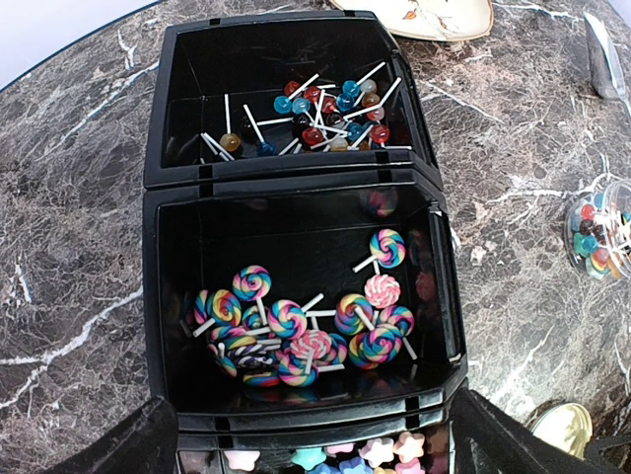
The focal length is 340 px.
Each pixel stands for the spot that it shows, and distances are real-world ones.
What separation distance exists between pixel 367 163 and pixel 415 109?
0.089 metres

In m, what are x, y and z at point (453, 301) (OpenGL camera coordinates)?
(0.091, -0.040, -0.195)

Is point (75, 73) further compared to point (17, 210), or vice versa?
point (75, 73)

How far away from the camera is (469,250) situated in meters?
0.240

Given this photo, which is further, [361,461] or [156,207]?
[361,461]

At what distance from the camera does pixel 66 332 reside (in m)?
0.216

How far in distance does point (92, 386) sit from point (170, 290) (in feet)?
0.452

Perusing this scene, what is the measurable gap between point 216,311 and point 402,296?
4.97 inches

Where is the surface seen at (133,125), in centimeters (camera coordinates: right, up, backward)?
(-15.0, 9.6, -25.5)

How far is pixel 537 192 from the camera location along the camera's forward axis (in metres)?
0.253

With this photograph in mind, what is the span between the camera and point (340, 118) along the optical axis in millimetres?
245

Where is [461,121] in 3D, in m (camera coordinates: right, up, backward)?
(0.136, 0.101, -0.265)

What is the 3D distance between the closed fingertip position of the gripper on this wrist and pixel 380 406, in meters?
0.062

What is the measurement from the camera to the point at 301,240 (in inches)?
9.23

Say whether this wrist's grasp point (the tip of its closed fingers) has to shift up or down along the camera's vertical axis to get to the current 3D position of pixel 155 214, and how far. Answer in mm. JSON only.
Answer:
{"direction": "up", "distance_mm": 65}

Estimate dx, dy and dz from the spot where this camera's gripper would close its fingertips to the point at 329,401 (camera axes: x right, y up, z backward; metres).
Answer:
(0.008, -0.024, -0.056)

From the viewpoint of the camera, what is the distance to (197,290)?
21.5 centimetres

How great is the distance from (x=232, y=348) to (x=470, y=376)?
174mm

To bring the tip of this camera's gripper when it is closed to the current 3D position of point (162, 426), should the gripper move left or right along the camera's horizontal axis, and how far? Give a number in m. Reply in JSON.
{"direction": "left", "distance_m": 0.043}

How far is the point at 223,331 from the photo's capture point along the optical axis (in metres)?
0.199

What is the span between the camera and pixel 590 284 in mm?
237

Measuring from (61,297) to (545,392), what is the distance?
409mm

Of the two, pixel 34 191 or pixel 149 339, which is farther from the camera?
pixel 34 191

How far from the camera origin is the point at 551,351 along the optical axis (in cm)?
22.4

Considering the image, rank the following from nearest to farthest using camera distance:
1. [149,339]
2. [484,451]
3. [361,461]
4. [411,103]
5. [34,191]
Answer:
[484,451], [149,339], [361,461], [411,103], [34,191]

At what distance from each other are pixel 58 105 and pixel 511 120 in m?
0.445

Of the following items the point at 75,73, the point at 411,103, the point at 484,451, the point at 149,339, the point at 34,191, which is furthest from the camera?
the point at 75,73
